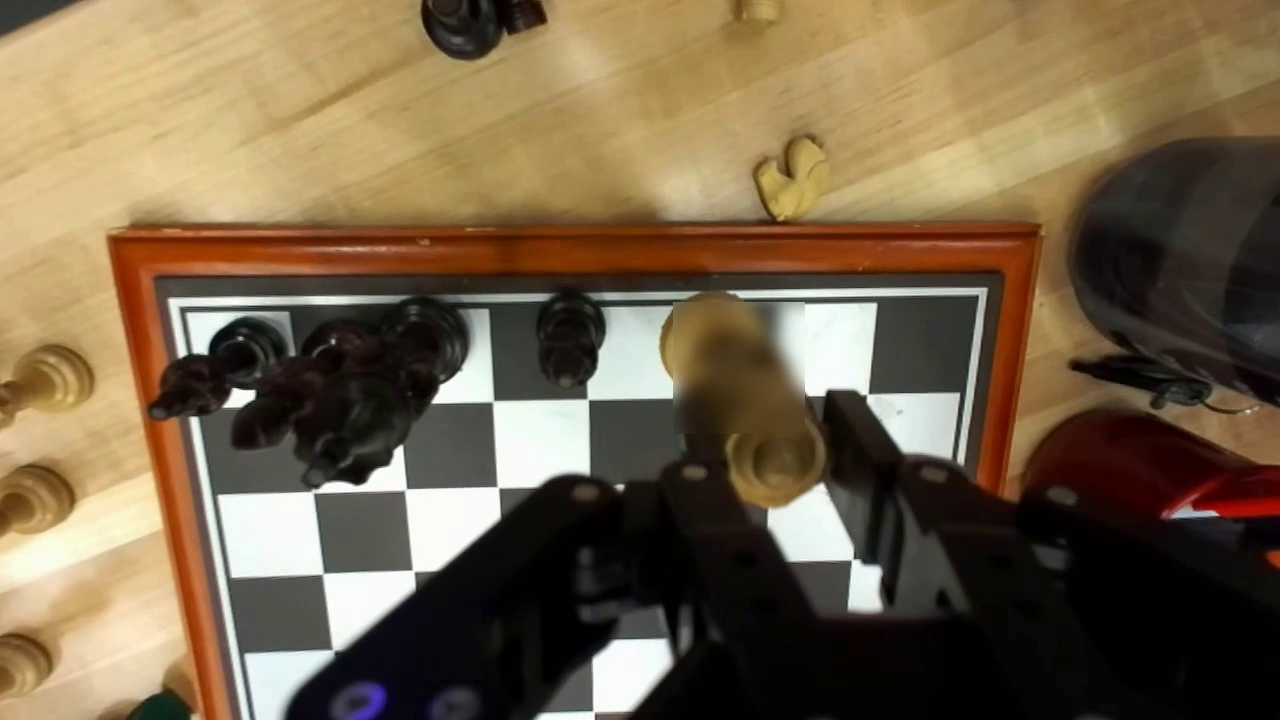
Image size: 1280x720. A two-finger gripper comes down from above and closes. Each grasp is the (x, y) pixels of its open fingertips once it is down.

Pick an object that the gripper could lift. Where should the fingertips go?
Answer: [[569, 293], [573, 392]]

